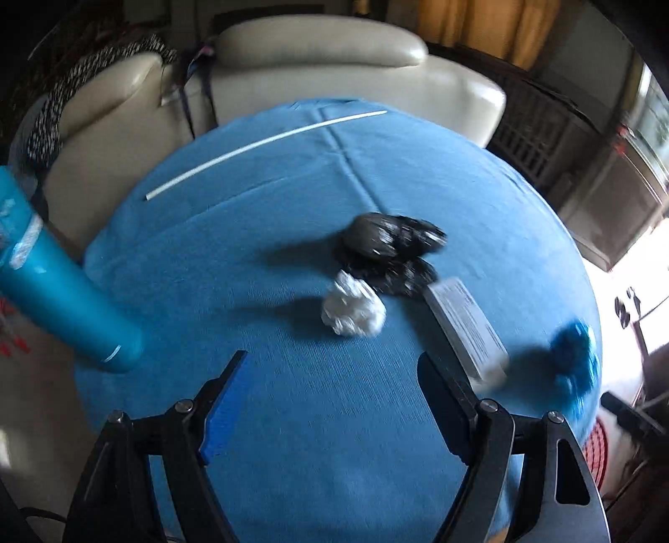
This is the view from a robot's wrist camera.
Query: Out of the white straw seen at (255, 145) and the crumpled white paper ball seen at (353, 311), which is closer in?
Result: crumpled white paper ball
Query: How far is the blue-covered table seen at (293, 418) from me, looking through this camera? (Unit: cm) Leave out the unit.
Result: 19.0
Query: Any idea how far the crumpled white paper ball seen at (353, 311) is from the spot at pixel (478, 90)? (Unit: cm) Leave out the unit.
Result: 80.8
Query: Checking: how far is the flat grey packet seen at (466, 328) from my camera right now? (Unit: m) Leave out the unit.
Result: 0.224
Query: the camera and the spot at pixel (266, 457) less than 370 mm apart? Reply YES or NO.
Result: YES.
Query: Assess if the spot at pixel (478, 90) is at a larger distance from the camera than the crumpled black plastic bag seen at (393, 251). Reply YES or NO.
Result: YES.
